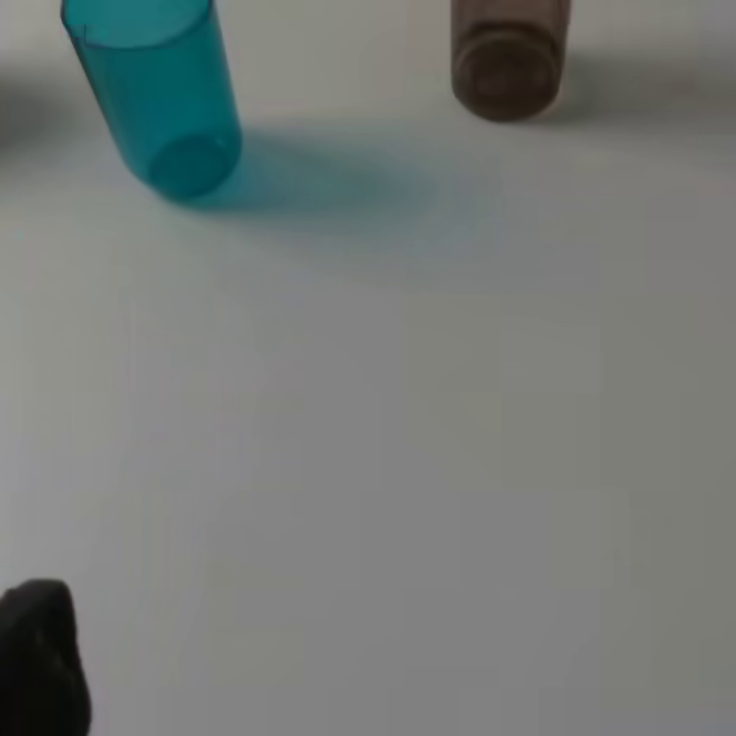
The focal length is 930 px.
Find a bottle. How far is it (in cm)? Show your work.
Location: (506, 42)
Opposite edges: (453, 60), (563, 60)
Apparent size = 563 - 453 = 110 px
True size ≈ 4.8 cm
Distance from the camera = focal length · true size / apparent size = 930 · 4.8 / 110 = 40.6 cm
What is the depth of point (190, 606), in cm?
31.8
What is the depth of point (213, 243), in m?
0.399
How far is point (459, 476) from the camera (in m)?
0.343
